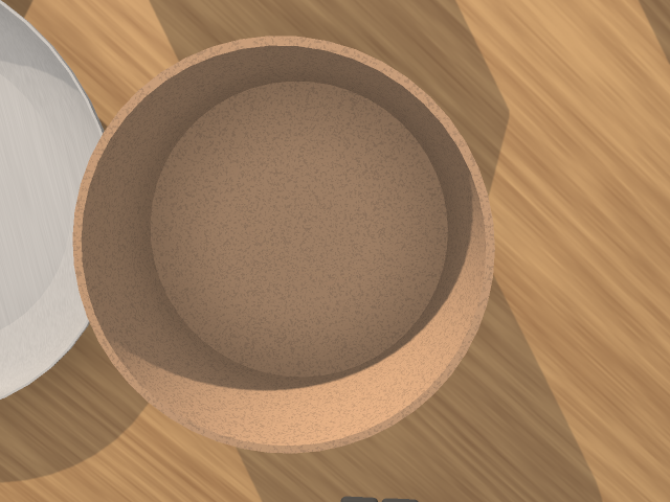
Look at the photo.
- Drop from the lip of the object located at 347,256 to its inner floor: 6.7 cm
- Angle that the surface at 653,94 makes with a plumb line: 90°
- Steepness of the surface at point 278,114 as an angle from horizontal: 0°
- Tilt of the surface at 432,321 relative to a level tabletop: 88°
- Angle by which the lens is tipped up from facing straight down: 9°
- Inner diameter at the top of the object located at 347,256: 15.4 cm
